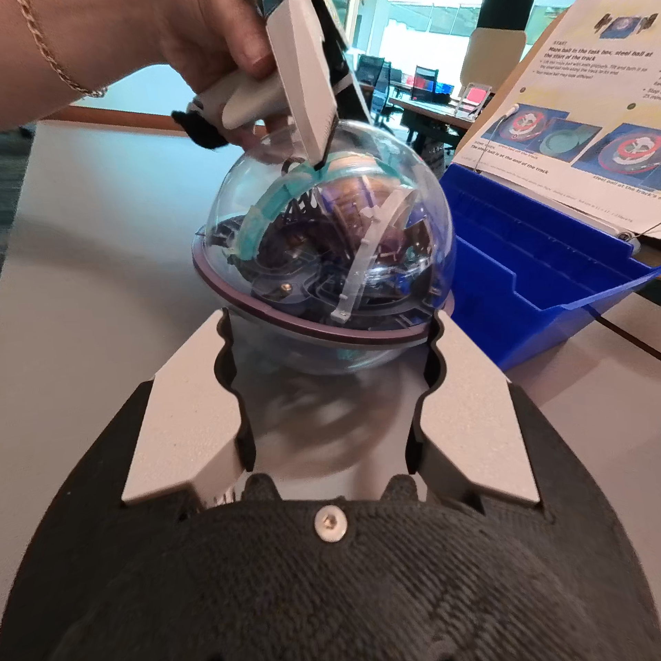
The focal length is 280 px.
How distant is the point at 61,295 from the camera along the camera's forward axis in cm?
22.8

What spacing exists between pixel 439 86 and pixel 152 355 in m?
6.03

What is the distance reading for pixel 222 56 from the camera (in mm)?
176

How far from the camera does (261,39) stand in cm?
12.7

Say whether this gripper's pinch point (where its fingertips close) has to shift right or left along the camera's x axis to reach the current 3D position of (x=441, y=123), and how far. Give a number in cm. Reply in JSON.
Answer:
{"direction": "right", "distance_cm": 75.9}

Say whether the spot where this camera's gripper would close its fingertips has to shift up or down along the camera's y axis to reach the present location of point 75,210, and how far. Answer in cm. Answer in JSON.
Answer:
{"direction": "up", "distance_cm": 12.3}

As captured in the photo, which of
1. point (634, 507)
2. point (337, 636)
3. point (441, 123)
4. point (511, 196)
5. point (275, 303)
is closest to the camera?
point (337, 636)

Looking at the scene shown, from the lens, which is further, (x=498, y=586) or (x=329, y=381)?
(x=329, y=381)

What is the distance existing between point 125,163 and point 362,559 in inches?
23.30

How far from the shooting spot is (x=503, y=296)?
186 mm

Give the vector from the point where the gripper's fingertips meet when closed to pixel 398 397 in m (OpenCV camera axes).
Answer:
(0.053, 0.067, 0.065)

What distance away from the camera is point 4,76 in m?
0.19

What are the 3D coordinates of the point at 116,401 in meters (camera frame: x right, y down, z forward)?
(-0.136, 0.045, 0.176)

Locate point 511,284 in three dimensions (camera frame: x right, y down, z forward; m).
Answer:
(0.117, -0.030, 0.179)

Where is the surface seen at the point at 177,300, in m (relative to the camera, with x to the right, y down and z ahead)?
(-0.137, -0.027, 0.248)

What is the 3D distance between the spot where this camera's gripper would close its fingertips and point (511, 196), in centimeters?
33.7

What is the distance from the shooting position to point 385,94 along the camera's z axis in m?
4.58

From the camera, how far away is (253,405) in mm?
191

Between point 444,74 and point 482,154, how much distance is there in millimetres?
6117

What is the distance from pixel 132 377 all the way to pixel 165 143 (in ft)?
1.82

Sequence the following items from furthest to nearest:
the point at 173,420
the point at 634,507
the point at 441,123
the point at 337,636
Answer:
the point at 441,123 > the point at 634,507 > the point at 173,420 > the point at 337,636

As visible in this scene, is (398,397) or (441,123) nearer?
(398,397)

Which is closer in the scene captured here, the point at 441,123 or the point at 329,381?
the point at 329,381

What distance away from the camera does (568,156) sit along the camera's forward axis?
32.9cm

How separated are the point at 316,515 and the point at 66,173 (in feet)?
1.78

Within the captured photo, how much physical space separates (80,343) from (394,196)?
0.23m

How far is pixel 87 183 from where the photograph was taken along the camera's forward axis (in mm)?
369
